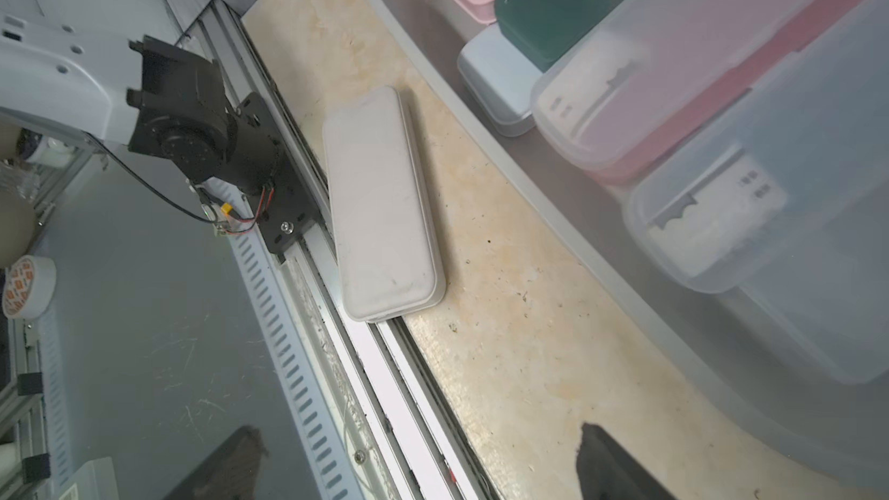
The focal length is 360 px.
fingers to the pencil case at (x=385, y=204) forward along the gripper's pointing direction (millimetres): 230
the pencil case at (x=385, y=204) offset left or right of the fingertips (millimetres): left 34
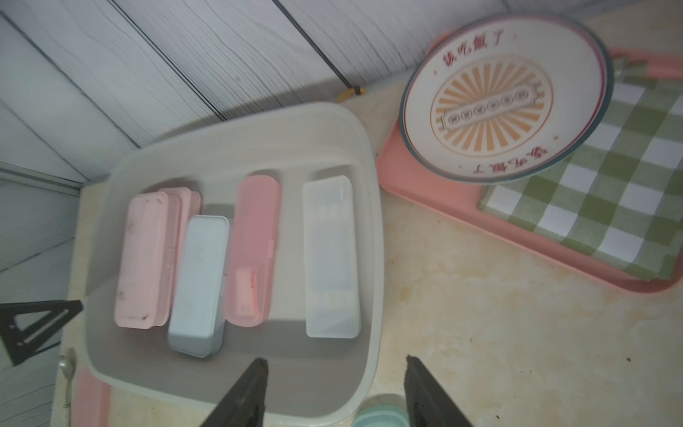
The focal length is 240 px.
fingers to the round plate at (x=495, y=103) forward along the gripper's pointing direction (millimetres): 261
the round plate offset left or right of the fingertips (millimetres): right 190
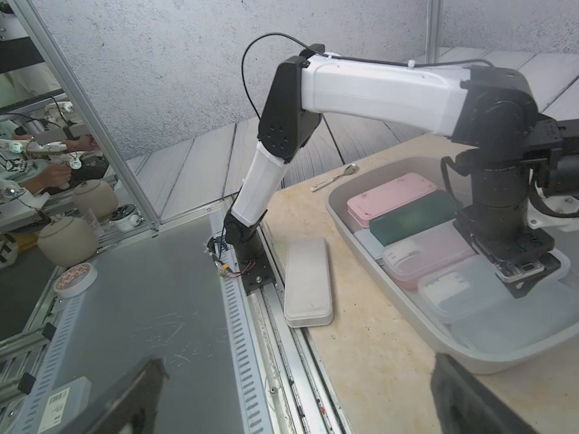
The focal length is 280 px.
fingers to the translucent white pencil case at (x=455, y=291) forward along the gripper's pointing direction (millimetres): 277
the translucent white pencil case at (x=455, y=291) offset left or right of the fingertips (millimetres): right 251
